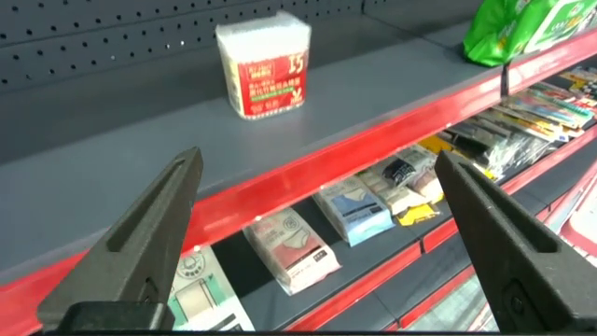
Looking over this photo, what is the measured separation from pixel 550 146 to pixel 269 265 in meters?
0.899

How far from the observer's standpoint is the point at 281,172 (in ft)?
0.991

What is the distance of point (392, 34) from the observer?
54.1 cm

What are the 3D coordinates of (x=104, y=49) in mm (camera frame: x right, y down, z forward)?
(-280, -177, 448)

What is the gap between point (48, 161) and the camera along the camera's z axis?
0.321m

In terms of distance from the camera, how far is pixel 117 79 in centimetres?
44.0

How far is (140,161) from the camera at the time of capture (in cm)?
30.8

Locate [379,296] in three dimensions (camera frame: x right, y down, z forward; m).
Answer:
(0.269, 0.412, 1.008)

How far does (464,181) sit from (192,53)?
0.491 meters

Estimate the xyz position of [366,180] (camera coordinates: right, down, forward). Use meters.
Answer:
(0.181, 0.026, 0.810)

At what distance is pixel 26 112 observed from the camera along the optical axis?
15.34 inches

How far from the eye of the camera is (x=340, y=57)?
472 millimetres

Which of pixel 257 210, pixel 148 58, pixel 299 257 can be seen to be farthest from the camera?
pixel 299 257

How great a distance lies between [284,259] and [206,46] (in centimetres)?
43.5

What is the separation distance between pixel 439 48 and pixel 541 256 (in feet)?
1.605

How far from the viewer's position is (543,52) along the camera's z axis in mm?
460

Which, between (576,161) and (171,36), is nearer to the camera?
(171,36)

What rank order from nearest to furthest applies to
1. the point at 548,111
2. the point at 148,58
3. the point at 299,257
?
the point at 148,58 → the point at 299,257 → the point at 548,111

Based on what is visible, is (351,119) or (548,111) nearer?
(351,119)

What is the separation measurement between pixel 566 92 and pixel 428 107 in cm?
113.9

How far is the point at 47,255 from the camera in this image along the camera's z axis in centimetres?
23.7

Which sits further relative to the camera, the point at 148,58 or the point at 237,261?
the point at 237,261

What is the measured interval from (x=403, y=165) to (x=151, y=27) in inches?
24.03
